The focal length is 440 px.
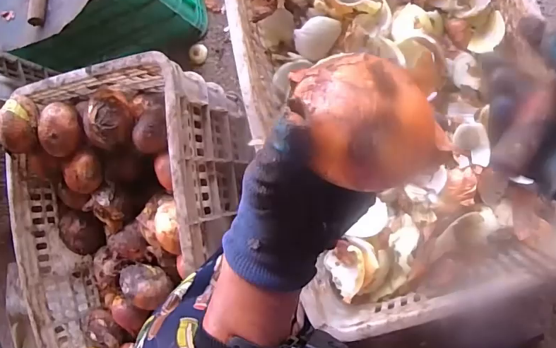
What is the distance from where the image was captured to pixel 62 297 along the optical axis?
0.709 meters

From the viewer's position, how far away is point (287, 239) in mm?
276

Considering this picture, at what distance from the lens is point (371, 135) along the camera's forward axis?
0.737 feet

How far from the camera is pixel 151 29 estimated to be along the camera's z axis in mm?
790

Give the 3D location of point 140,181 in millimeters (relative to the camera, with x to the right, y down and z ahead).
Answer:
(-222, 16, 676)

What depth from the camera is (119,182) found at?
0.670 m

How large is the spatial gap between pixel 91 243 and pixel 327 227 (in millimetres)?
554

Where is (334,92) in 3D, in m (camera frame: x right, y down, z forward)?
(0.030, -0.044, 0.233)

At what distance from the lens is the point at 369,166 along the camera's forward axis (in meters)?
0.229

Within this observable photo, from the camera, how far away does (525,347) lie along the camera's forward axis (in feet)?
2.145

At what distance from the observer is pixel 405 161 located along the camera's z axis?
0.774ft

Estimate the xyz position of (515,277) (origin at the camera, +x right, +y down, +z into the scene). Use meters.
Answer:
(0.254, 0.123, 0.424)

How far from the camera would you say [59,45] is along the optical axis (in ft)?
2.275
